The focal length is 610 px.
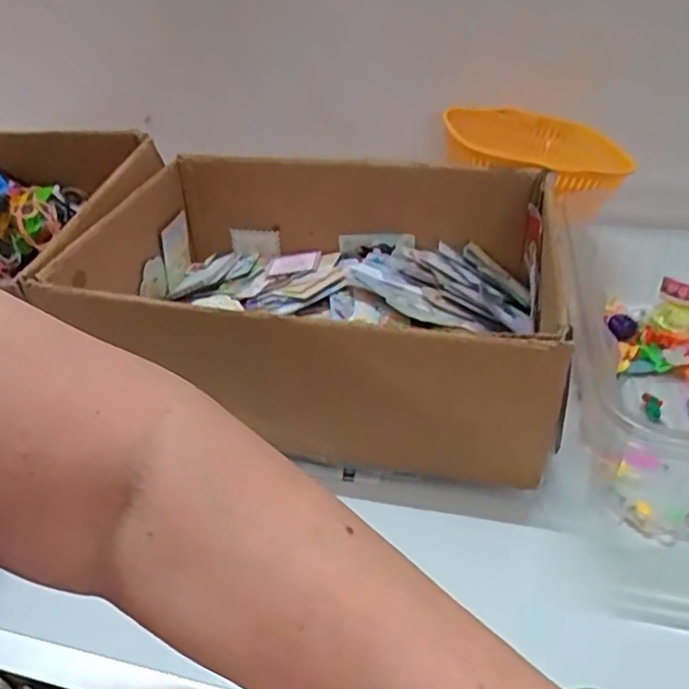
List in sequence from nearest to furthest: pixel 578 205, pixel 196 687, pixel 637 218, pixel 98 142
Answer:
pixel 196 687 < pixel 578 205 < pixel 98 142 < pixel 637 218

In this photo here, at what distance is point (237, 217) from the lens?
0.73m

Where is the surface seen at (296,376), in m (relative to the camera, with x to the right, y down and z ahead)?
(-0.038, 0.025, 0.471)

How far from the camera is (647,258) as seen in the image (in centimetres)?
86.6

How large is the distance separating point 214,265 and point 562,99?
0.44 metres

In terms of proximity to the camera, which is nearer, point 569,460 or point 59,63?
point 569,460

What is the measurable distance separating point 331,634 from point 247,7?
0.69m

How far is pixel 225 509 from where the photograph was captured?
226mm

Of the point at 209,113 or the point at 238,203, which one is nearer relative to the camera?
the point at 238,203

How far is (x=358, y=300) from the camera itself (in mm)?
610

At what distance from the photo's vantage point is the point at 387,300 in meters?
0.57

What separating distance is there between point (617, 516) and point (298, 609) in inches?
13.23

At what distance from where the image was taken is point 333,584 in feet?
0.71

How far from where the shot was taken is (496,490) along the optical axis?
48.7 cm

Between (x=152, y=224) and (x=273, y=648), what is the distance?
53.3cm

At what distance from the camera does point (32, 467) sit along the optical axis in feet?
0.69

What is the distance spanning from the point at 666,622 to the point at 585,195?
1.304 ft

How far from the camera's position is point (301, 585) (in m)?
0.22

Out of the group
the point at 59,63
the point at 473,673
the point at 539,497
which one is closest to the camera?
the point at 473,673

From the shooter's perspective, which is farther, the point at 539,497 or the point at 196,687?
the point at 539,497

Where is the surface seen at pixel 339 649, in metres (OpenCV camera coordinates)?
(-0.002, 0.108, 0.211)

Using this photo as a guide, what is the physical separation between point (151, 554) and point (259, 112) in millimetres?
710

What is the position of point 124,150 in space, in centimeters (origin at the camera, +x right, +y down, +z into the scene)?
(-25.1, -22.1, 69.1)
